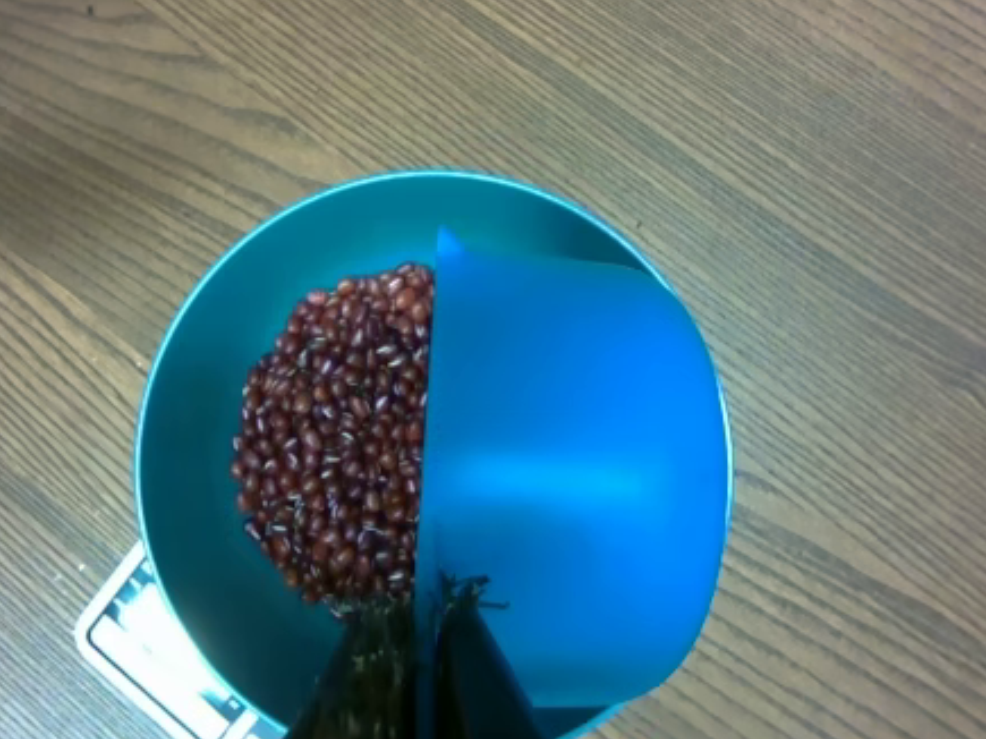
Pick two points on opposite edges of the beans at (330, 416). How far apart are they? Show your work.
True size ≈ 11.0 cm
Endpoints: (315, 602), (342, 279)
Size in pixels = √((342 - 315)² + (602 - 279)²) = 324 px
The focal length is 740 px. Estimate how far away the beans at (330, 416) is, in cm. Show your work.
Depth = focal length · true size / size in pixels = 740 · 11.0 / 324 = 25.1 cm
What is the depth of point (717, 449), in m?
0.107
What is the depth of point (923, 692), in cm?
29.3
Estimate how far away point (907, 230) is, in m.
0.311
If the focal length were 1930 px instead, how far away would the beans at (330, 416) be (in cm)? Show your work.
Depth = focal length · true size / size in pixels = 1930 · 11.0 / 324 = 65.5 cm
